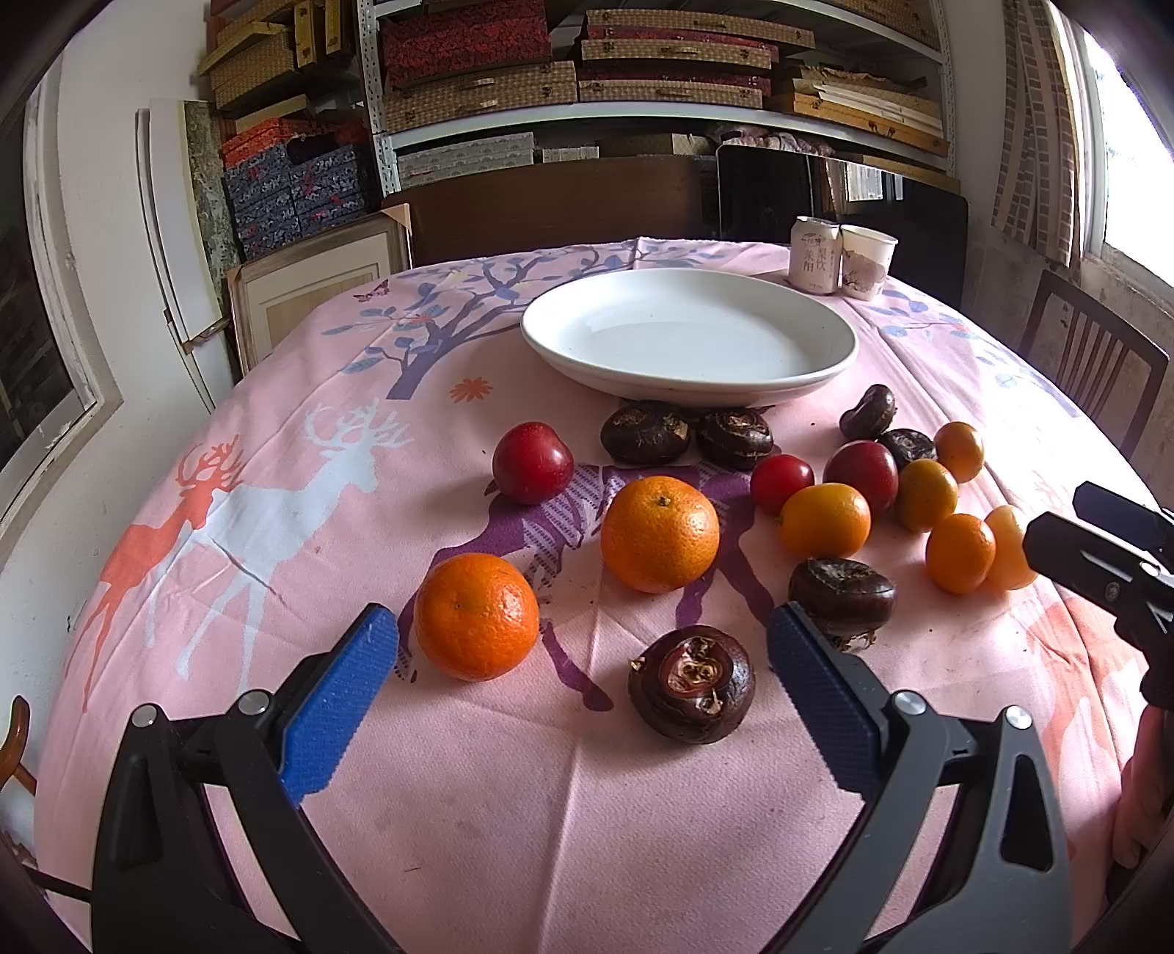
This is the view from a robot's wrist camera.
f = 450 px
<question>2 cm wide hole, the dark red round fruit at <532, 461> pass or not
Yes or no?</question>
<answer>no</answer>
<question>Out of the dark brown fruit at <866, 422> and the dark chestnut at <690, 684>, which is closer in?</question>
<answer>dark chestnut</answer>
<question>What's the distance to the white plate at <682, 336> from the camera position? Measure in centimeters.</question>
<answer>34.7</answer>
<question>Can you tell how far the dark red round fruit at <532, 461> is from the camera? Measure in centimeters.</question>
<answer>20.5</answer>
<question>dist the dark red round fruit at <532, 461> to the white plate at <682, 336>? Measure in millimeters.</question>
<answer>208</answer>
